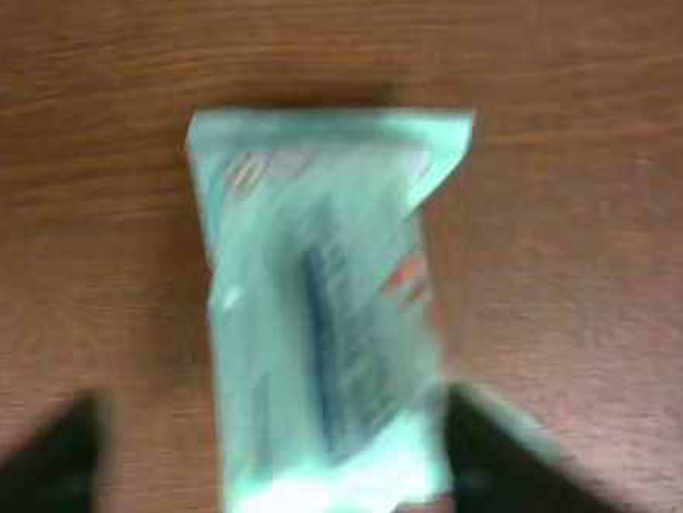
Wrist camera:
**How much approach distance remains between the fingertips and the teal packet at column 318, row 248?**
1.5 in

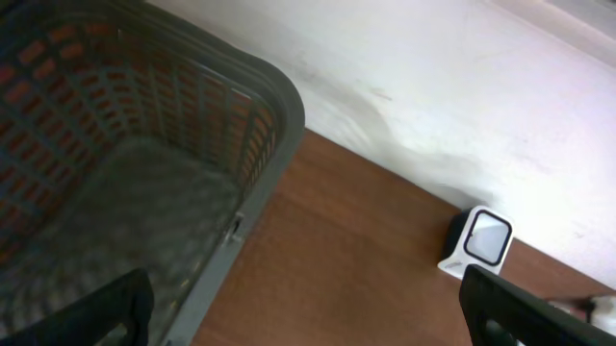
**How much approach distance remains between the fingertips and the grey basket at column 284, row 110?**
9.3 in

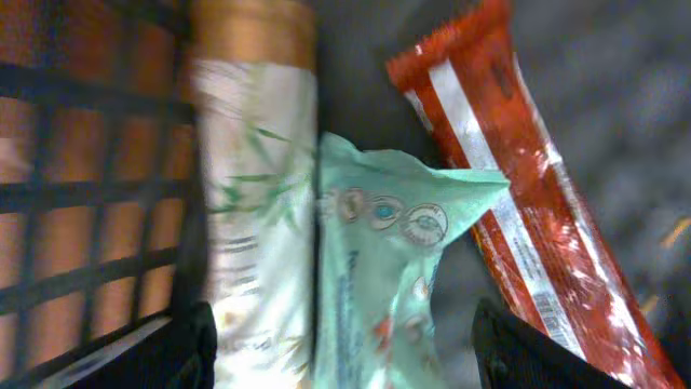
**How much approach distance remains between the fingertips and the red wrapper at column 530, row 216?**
1.8 in

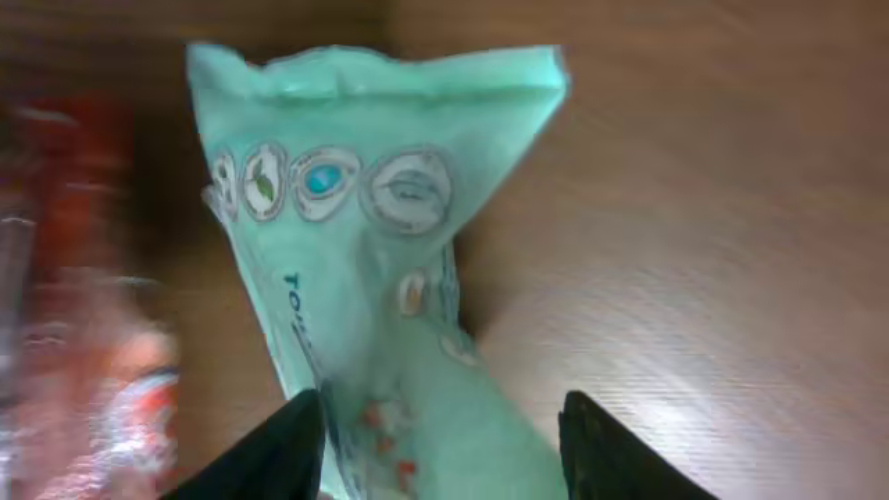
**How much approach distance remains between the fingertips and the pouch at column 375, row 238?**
0.5 in

